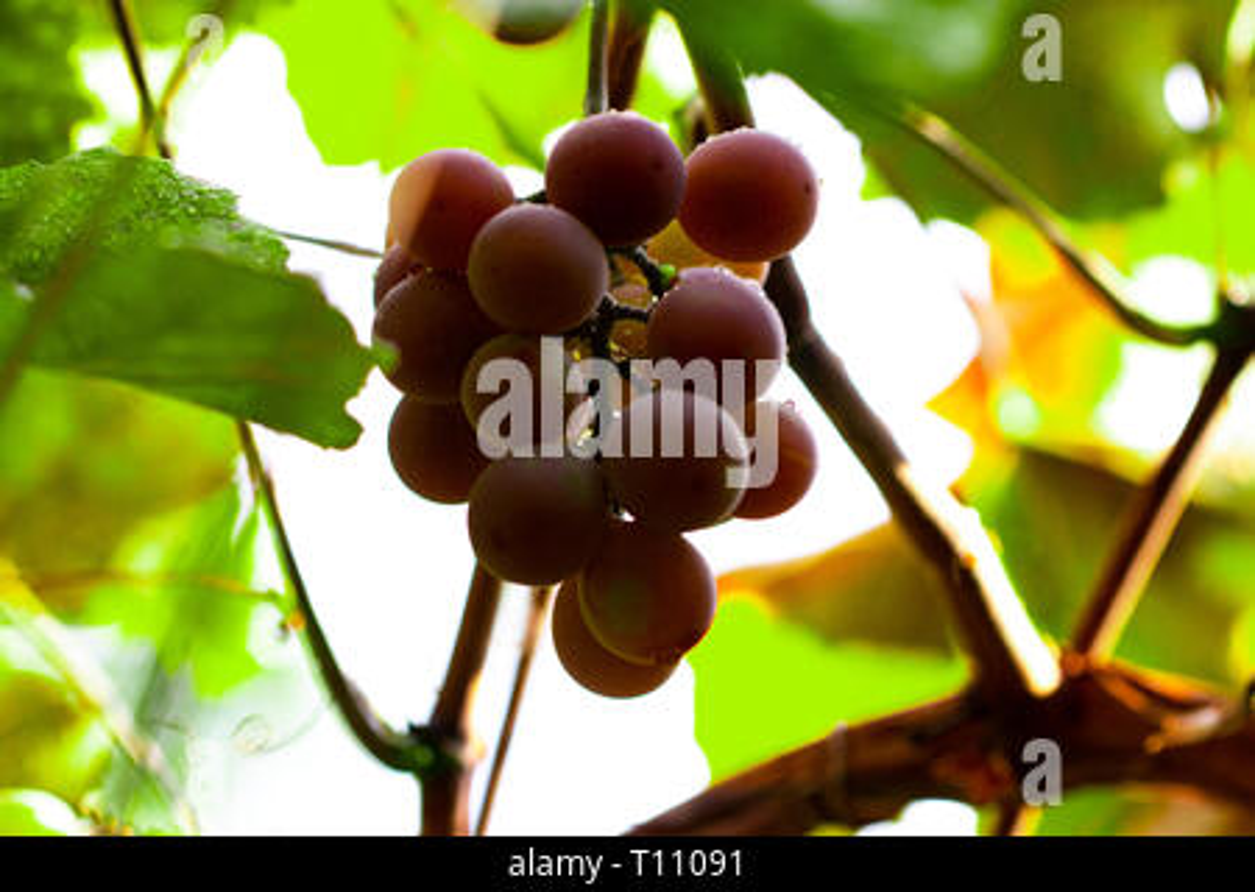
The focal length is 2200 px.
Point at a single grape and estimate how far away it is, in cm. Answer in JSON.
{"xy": [676, 461], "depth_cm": 29.3}
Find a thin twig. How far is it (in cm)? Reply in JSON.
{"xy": [316, 634], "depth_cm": 35.6}
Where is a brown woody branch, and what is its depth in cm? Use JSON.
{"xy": [924, 511], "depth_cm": 35.6}
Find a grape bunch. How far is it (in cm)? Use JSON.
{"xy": [598, 430], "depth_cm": 31.1}
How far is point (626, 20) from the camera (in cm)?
36.1
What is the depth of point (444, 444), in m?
0.317
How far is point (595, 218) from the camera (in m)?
0.305
